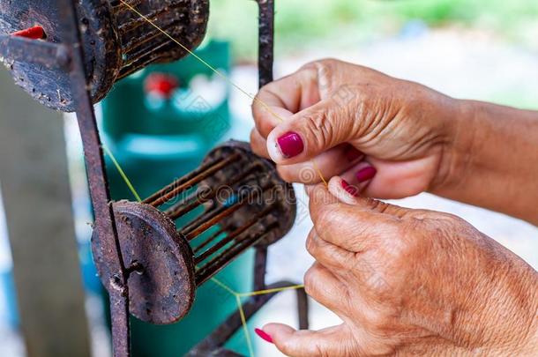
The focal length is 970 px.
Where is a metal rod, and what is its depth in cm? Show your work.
Pixel: (187, 182)
Edges: (146, 204), (238, 154)
Apparent size = sqrt((238 - 146)^2 + (204 - 154)^2) = 105 px
Physical size: about 5.8 cm
Distance = focal length * physical size / apparent size = 970 * 5.8 / 105 = 53.6 cm
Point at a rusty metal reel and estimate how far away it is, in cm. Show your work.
Pixel: (152, 264)
Edges: (126, 201), (174, 322)
Apparent size = sqrt((174 - 126)^2 + (322 - 201)^2) = 130 px
Physical size: about 6.6 cm
Distance = focal length * physical size / apparent size = 970 * 6.6 / 130 = 49.2 cm
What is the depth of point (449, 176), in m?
0.642
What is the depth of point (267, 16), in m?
0.552
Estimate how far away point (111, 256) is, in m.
0.476
